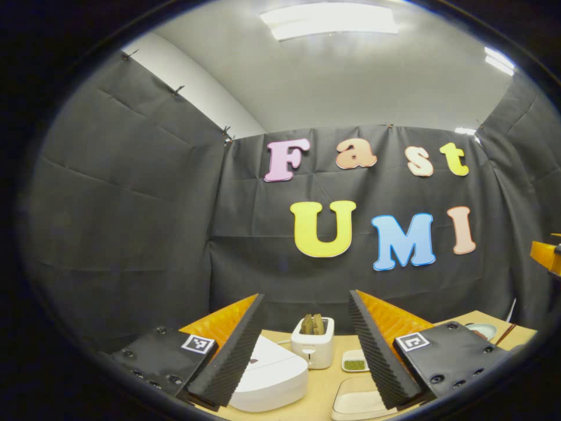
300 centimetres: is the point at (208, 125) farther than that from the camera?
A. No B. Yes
A.

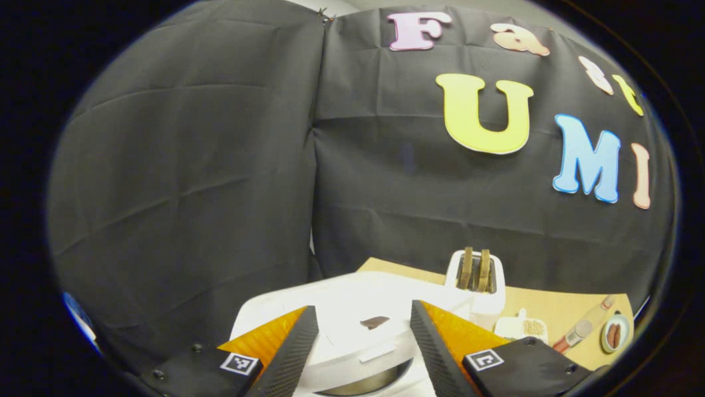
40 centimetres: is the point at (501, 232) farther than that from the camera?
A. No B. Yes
B.

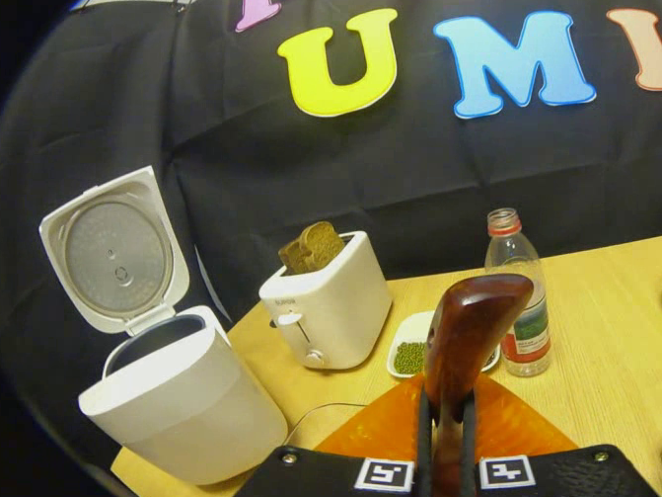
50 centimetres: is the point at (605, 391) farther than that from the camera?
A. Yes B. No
B.

